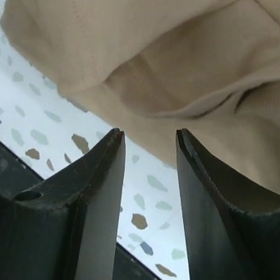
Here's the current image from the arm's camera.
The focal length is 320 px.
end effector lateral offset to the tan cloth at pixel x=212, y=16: right: 25 mm
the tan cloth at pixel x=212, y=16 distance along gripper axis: 26 mm
